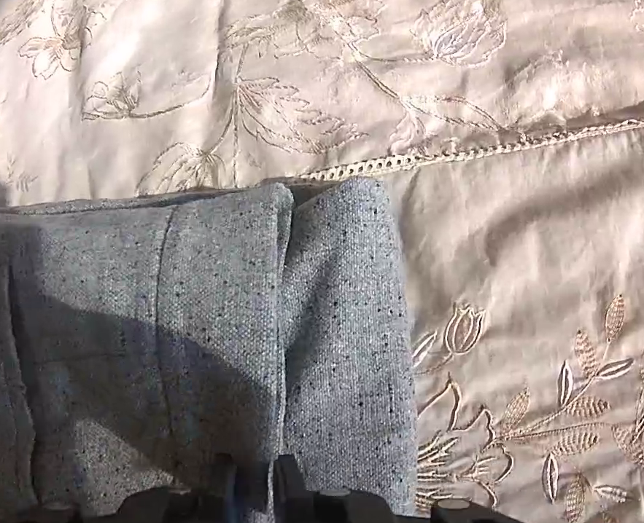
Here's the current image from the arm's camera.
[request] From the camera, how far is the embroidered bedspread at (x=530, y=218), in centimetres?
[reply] 21.8 cm
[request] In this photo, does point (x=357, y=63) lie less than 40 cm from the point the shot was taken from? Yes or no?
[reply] yes
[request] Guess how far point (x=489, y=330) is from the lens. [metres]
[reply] 0.205 m
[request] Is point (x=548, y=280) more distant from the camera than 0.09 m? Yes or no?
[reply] yes
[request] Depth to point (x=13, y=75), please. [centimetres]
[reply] 33.6 cm
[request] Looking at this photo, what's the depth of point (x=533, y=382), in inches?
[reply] 7.6 in
